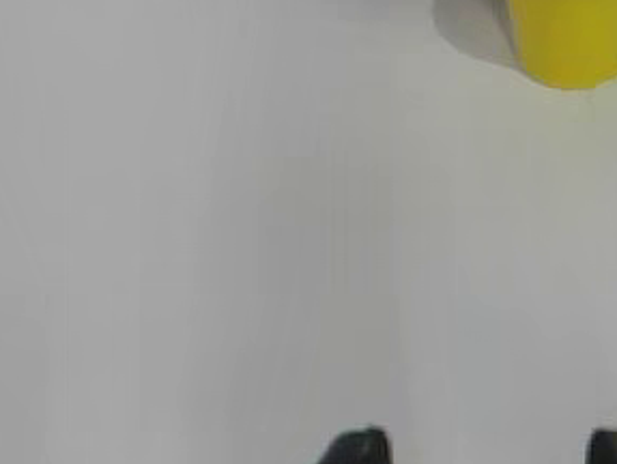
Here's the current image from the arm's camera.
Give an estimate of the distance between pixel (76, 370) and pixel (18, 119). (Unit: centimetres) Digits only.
14.0
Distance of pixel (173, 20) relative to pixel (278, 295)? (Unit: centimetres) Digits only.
17.4
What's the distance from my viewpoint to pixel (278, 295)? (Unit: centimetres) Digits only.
37.0
